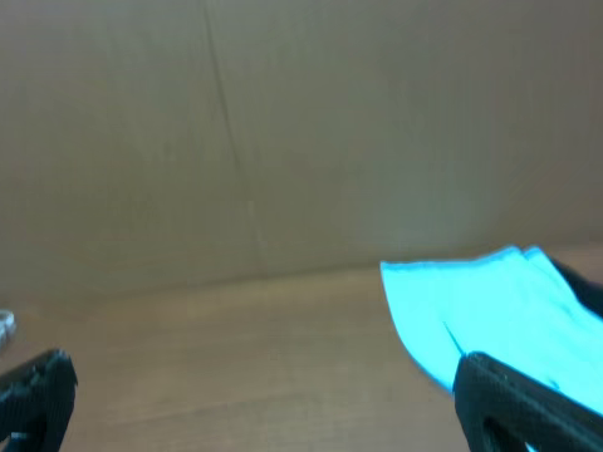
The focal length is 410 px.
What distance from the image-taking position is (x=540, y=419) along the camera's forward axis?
0.07m

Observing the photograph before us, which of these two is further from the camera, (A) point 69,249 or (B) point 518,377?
(A) point 69,249

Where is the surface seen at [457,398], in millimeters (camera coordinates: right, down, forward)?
(36, 40, 99)

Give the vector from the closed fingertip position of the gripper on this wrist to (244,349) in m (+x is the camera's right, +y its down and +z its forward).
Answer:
(-0.071, 0.136, 0.463)

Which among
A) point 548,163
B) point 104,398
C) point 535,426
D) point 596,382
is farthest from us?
point 548,163

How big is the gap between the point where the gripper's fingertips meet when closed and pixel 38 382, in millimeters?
47

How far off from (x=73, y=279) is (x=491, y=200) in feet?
2.40

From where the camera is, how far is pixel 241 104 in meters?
0.59

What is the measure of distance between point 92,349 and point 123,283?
0.482 ft

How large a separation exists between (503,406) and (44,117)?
690 mm

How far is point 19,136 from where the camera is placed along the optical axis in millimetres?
594

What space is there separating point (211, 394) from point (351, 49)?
48.6cm

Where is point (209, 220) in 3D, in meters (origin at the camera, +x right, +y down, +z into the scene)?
(-0.155, -0.010, 0.667)

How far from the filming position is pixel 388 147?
62.3 cm

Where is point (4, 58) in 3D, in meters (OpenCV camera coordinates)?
(-0.428, -0.242, 0.544)

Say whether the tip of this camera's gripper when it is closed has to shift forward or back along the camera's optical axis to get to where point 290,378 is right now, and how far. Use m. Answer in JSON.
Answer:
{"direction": "forward", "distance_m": 0.405}

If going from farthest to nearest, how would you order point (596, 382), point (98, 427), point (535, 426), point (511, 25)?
point (511, 25), point (98, 427), point (596, 382), point (535, 426)

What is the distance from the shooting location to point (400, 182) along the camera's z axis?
2.126ft

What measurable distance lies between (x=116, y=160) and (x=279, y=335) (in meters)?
0.37

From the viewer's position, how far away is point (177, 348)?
1.894ft

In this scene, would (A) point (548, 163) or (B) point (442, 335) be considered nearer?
(B) point (442, 335)

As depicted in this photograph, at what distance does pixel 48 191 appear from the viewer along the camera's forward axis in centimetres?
63.5

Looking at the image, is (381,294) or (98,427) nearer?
(98,427)

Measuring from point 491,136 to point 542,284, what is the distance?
0.22 m

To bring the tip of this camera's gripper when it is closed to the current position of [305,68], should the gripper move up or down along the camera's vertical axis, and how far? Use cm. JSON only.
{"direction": "up", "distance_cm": 25.4}

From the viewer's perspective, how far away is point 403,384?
0.47m

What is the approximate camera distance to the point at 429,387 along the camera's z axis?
1.525ft
